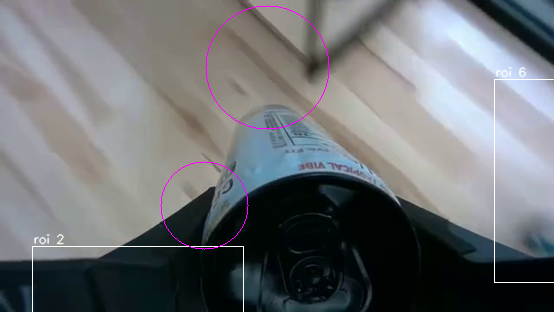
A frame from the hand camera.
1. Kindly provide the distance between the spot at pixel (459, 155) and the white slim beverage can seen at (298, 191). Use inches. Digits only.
12.3
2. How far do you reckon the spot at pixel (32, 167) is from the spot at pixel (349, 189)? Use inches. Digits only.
16.4
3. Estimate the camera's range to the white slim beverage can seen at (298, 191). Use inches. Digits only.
2.7
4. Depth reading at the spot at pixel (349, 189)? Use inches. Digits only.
2.7
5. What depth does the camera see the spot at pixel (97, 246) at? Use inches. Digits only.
12.5
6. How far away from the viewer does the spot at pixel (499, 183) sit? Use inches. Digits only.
11.8
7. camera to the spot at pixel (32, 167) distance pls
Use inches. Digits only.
13.4
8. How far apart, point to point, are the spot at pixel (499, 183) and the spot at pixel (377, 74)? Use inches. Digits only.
7.0
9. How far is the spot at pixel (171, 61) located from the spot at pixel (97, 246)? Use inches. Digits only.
9.3
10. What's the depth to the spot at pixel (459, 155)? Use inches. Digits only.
12.2
